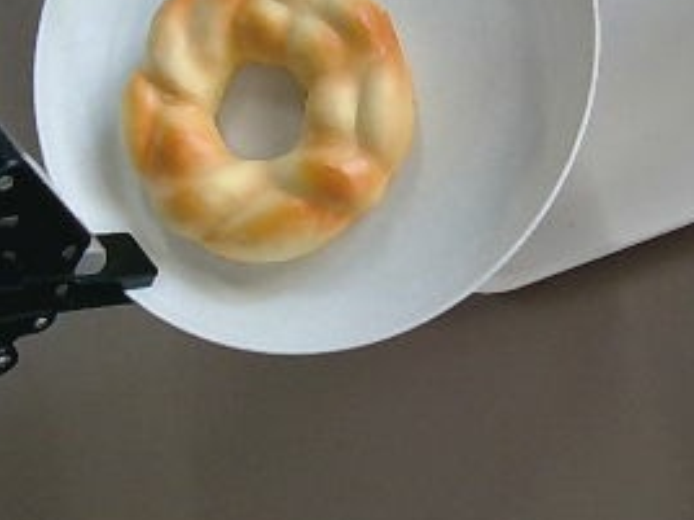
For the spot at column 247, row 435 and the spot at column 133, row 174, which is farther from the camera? Of the spot at column 247, row 435 and the spot at column 133, row 174, the camera is farther from the spot at column 247, row 435.
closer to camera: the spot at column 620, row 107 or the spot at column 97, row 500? The spot at column 620, row 107 and the spot at column 97, row 500 differ in depth, and the closer of them is the spot at column 620, row 107.
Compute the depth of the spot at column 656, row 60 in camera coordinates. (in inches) The camera sees the spot at column 656, row 60 at a depth of 18.9 in.
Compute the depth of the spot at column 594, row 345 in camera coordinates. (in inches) The spot at column 594, row 345 has a depth from the camera of 18.7 in.
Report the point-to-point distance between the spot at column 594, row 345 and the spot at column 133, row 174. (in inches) The estimated distance from the spot at column 133, row 174 to the spot at column 594, row 345 is 7.5 in.
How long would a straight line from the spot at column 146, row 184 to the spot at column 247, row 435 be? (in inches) From the spot at column 146, row 184 to the spot at column 247, row 435 it is 7.0 in.
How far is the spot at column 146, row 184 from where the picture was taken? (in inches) The spot at column 146, row 184 appears at a camera distance of 16.5 in.
